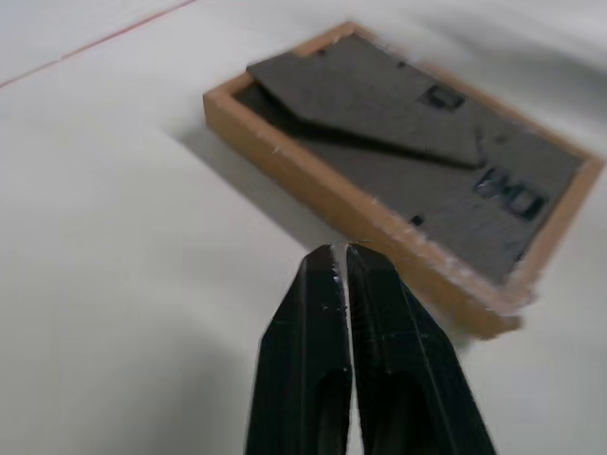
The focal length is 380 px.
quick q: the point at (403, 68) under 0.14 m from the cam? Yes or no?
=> No.
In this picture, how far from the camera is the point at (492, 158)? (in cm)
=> About 18.1 cm.
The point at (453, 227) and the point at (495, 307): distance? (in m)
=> About 0.035 m.
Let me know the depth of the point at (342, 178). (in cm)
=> About 16.0 cm.
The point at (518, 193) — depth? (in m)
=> About 0.170 m.
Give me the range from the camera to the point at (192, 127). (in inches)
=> About 8.1 in.
